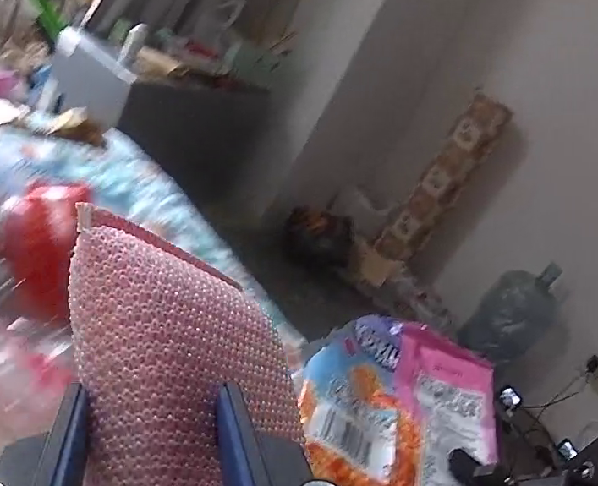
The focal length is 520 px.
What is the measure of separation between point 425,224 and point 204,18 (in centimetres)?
103.1

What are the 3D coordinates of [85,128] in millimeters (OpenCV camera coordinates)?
(-234, -133, 539)

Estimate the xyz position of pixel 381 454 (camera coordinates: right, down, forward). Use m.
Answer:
(0.048, 0.108, 0.256)

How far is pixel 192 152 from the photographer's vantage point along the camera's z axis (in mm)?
1467

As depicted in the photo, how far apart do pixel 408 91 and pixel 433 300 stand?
0.77 metres

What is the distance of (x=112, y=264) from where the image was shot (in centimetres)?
12.6

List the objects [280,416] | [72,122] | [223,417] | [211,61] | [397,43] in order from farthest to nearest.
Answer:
[397,43] → [211,61] → [72,122] → [280,416] → [223,417]

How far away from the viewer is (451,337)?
5.797ft

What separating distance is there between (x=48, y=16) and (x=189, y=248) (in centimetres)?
135.2

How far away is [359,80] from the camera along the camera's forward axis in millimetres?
1635

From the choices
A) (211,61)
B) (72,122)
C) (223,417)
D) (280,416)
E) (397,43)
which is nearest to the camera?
(223,417)

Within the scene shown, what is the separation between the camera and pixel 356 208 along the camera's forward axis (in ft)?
6.28

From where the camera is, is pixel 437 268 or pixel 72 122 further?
pixel 437 268

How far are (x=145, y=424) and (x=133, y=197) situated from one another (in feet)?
1.36

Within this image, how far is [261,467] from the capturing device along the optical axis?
0.282ft

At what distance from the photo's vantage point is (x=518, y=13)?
5.763 ft

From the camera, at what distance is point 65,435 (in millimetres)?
88

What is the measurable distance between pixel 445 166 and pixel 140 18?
1123mm

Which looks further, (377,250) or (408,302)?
(377,250)

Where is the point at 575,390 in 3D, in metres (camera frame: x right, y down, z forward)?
(1.092, 0.516, 1.731)

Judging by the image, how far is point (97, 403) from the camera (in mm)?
107

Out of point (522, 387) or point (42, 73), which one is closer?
point (42, 73)

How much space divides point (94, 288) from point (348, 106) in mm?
1643
